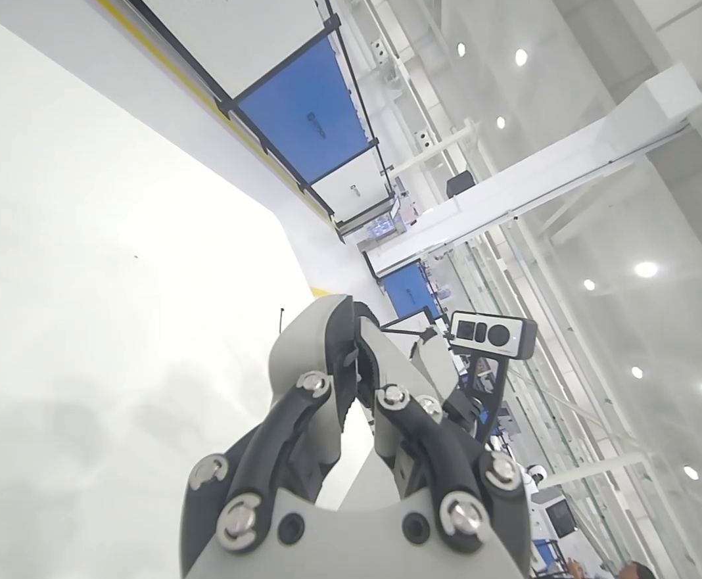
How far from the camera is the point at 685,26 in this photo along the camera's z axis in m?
2.36

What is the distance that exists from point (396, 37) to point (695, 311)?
471.8cm

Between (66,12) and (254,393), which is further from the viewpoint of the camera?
(66,12)

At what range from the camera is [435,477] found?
0.07 m

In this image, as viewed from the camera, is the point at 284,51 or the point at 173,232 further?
the point at 284,51

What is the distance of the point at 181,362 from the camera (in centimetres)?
28.1

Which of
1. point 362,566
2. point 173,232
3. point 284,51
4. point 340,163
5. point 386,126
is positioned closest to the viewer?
point 362,566

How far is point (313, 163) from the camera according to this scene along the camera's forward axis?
2.18m

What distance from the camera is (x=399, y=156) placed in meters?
4.02

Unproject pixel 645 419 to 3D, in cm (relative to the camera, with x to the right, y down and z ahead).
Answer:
(361.3, 161.3, 357.3)

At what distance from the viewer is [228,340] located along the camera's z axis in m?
0.36

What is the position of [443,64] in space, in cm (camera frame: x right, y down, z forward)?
(126.1, -307.7, 420.6)

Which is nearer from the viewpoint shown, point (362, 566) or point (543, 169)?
point (362, 566)

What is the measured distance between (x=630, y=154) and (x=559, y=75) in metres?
1.18

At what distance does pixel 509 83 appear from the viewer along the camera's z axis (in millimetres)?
3660

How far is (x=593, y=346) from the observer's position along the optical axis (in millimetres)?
3996

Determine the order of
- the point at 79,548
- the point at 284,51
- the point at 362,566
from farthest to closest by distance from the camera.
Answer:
the point at 284,51 → the point at 79,548 → the point at 362,566

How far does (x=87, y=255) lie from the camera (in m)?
0.24

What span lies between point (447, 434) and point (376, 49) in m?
4.86

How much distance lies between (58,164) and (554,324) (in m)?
5.04

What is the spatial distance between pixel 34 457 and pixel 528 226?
4.90 metres

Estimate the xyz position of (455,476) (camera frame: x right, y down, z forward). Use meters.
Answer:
(0.023, 0.042, 0.065)

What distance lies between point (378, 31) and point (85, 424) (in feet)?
16.19
